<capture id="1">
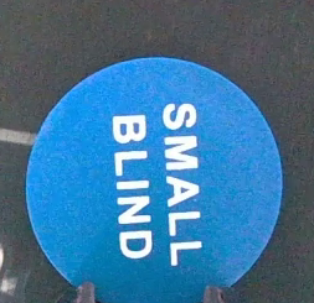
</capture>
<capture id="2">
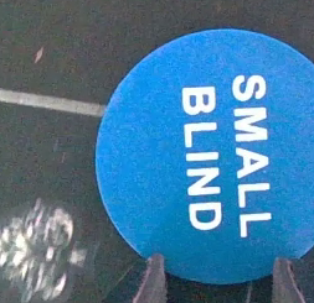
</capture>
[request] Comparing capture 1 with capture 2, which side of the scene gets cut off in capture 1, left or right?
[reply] left
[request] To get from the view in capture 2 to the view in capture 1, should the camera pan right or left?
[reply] right
